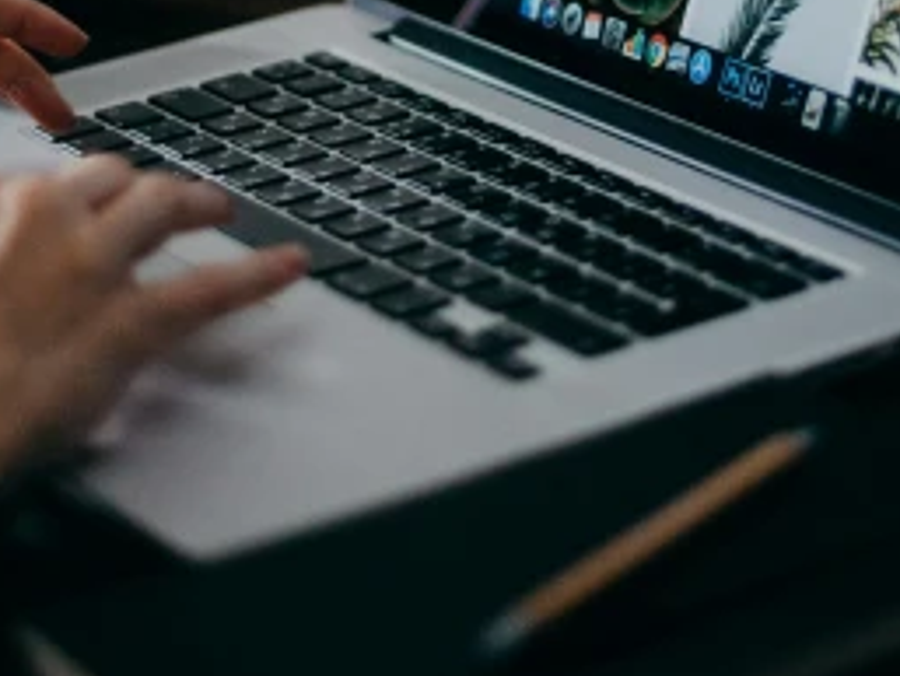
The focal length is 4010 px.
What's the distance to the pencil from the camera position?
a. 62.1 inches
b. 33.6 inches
b
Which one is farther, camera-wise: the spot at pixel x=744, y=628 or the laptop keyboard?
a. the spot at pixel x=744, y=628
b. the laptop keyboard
b
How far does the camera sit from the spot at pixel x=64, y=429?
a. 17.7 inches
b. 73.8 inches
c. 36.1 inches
c
